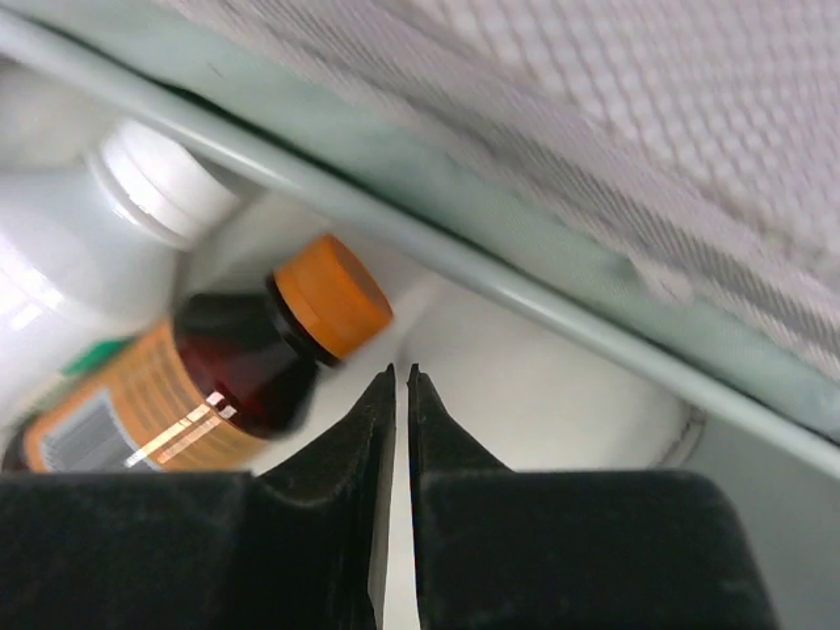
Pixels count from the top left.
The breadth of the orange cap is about 2.4 cm.
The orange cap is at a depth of 11.1 cm.
